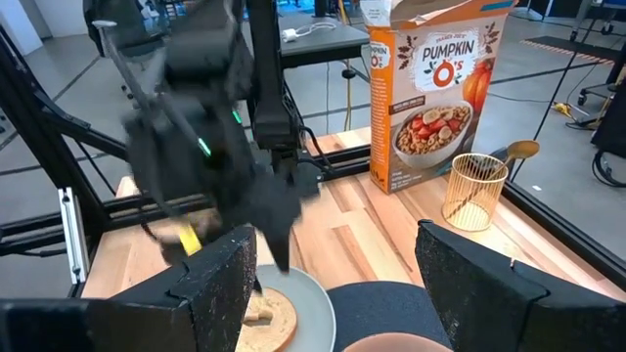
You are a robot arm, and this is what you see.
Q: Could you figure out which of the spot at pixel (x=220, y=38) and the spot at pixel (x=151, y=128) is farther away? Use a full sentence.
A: Measured from the camera, the farther of the spot at pixel (x=220, y=38) and the spot at pixel (x=151, y=128) is the spot at pixel (x=220, y=38).
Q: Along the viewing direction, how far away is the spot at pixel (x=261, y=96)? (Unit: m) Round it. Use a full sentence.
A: The camera sees the spot at pixel (x=261, y=96) at a depth of 0.53 m.
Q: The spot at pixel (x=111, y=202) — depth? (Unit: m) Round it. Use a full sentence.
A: From the lens, the spot at pixel (x=111, y=202) is about 0.60 m away.
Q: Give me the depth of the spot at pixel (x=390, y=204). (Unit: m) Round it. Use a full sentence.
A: In camera coordinates, the spot at pixel (x=390, y=204) has a depth of 0.58 m.
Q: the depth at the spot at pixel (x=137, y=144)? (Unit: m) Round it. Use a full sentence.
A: The picture puts the spot at pixel (x=137, y=144) at a depth of 0.24 m.
